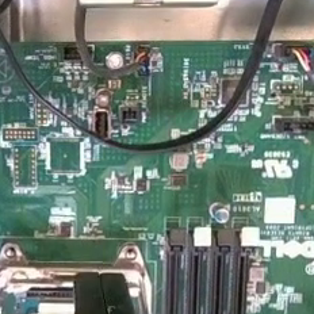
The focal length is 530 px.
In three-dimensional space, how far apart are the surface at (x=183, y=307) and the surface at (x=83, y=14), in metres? ~0.154 m
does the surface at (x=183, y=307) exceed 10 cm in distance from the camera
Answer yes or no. yes
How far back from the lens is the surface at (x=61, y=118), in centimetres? ~23.9 cm
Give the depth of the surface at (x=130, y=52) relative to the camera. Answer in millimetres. ~237 mm
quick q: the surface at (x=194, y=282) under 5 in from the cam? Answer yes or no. no
